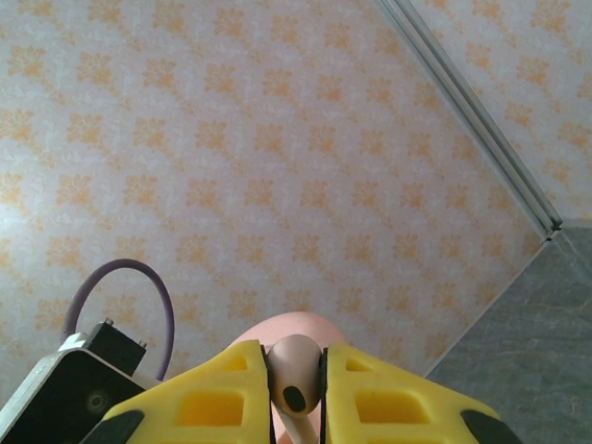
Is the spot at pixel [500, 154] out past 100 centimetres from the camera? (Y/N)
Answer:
N
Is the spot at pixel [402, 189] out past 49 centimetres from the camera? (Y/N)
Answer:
Y
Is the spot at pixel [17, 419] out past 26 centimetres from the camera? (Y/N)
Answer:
N
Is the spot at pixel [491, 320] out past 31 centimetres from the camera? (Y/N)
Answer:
Y
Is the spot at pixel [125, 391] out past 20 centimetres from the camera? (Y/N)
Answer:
N
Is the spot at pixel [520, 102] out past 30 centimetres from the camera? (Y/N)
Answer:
Y
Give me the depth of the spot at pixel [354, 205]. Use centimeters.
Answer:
72 centimetres
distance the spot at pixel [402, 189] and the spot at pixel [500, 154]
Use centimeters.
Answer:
21 centimetres
